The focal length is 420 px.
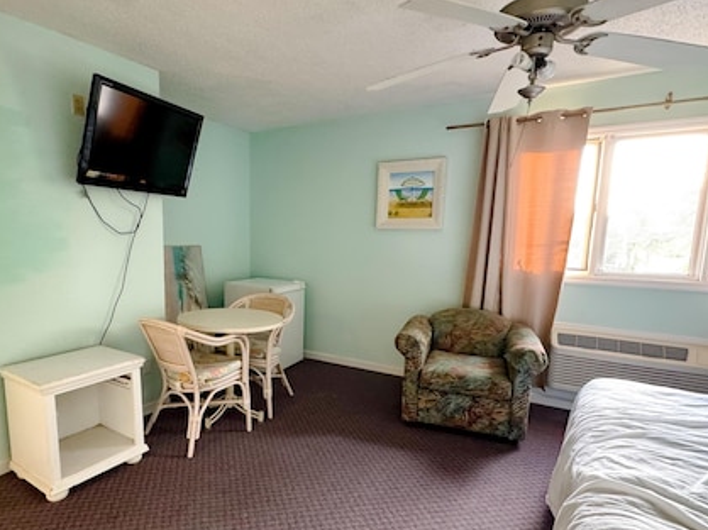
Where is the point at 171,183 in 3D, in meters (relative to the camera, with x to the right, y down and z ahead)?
(-1.26, -0.55, 2.72)

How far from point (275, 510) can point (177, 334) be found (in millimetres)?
1080

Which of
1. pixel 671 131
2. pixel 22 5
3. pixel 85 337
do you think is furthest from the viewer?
pixel 671 131

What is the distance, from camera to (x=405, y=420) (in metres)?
3.06

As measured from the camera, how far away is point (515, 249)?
11.8ft

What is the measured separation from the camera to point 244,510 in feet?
6.36

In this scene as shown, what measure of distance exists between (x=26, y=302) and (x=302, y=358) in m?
2.80

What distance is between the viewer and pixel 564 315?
11.9 feet

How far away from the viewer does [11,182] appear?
1.97 metres

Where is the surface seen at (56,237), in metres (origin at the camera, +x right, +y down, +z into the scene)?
(-1.75, -0.16, 2.19)

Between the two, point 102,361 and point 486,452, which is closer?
point 102,361

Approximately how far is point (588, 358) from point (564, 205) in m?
1.14

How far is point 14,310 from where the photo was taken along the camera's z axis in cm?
199

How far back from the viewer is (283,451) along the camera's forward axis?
253 cm

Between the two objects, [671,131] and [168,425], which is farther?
[671,131]

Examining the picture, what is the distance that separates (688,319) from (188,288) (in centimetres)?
379

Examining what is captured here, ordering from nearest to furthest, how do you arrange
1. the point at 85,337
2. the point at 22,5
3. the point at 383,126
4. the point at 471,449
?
the point at 22,5 → the point at 85,337 → the point at 471,449 → the point at 383,126

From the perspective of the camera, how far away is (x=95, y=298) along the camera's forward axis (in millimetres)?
2427

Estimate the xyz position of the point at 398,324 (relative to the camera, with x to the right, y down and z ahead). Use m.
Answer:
(0.37, 0.59, 4.08)

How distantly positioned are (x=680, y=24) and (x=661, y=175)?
116 cm

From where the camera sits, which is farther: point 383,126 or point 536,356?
point 383,126

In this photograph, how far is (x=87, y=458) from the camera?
6.64ft

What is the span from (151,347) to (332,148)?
264cm
